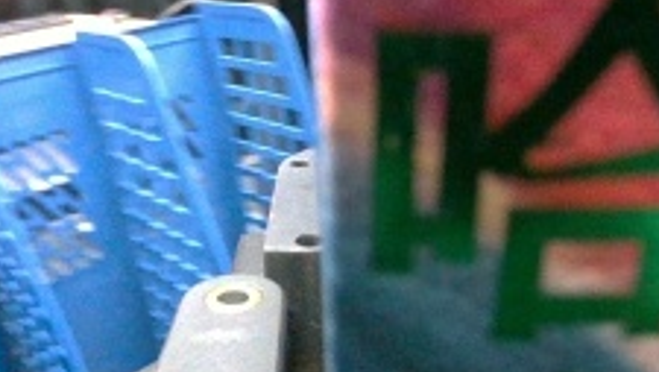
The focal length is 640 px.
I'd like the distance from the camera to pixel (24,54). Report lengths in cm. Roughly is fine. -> That's 35 centimeters.
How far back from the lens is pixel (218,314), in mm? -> Maybe 77 millimeters.
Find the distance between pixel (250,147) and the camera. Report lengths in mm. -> 419 millimeters from the camera.
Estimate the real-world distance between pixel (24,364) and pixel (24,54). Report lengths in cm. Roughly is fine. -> roughly 17 centimeters
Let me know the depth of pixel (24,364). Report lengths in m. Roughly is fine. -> Maybe 0.35 meters.
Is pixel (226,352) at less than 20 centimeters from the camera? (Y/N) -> Y.
